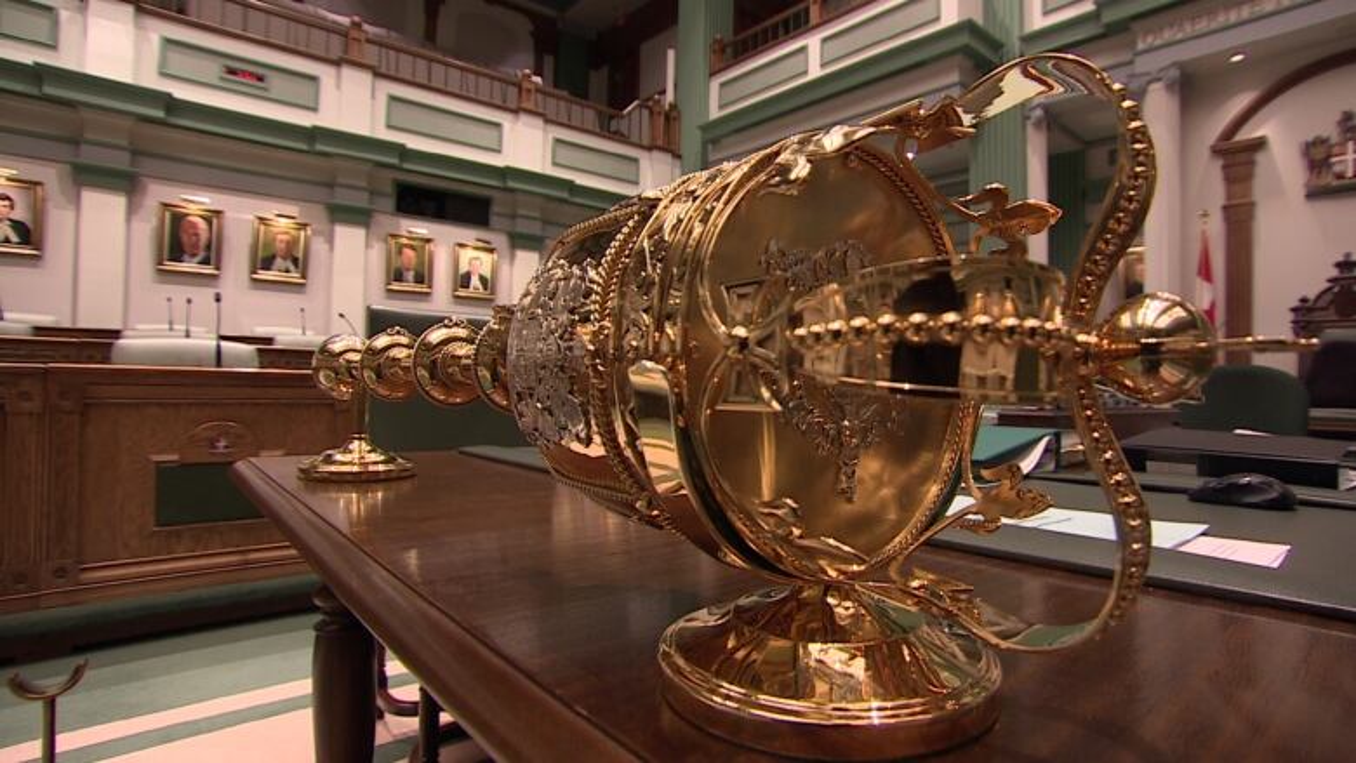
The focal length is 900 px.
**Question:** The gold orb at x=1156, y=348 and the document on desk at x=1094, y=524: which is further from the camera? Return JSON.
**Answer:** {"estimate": "document on desk"}

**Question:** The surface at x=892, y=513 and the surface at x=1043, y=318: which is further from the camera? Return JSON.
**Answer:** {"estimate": "surface at x=892, y=513"}

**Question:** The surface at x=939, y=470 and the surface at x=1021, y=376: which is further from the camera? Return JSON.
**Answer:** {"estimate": "surface at x=939, y=470"}

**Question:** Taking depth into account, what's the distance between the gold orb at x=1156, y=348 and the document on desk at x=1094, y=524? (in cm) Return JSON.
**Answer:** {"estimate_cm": 49.6}

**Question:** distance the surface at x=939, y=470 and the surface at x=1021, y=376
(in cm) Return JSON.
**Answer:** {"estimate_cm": 14.3}

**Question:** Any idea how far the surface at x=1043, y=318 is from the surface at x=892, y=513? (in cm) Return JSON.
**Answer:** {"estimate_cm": 18.3}

